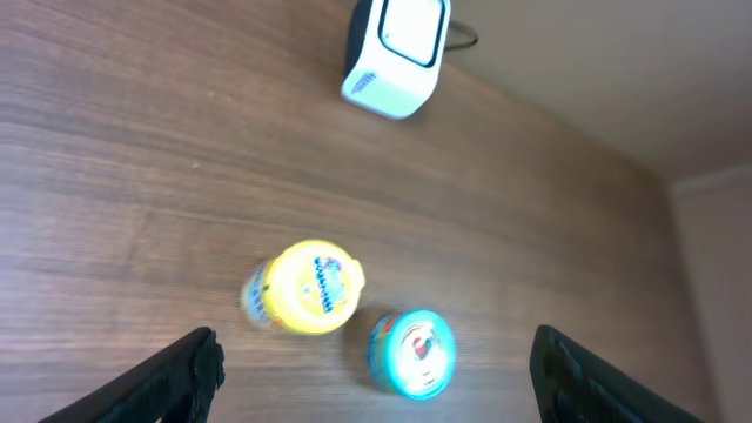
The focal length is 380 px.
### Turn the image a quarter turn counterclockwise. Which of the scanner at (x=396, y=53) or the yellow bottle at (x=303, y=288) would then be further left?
the scanner

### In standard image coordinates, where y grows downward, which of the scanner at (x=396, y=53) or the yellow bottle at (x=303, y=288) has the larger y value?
the yellow bottle

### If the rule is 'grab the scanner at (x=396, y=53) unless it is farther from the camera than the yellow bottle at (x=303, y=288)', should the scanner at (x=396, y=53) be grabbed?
no

